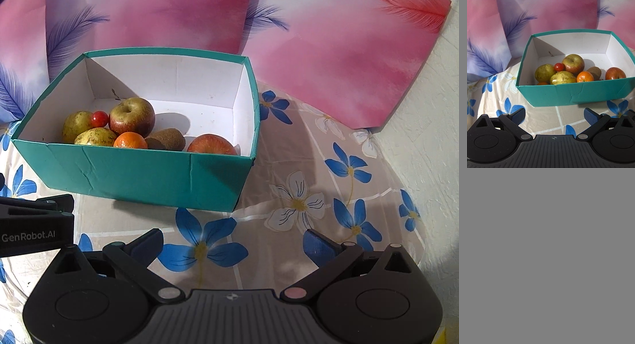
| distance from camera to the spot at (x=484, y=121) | 76 mm |
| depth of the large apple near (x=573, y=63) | 252 mm |
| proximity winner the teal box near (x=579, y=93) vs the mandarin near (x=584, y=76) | the teal box |
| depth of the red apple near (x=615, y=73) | 215 mm |
